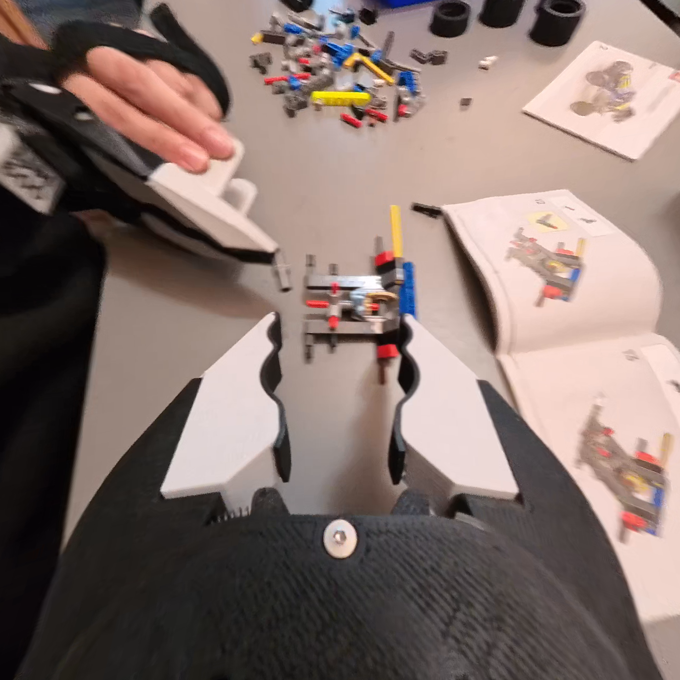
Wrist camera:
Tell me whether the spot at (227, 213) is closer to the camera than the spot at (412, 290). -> Yes.
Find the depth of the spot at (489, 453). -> Approximately 6.8 cm.
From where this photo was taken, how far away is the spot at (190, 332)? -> Approximately 20.4 cm.
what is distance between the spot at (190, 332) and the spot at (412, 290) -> Approximately 15.8 cm.
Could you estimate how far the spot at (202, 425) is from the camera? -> Approximately 7.5 cm.
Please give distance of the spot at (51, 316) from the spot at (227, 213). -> Approximately 15.1 cm.
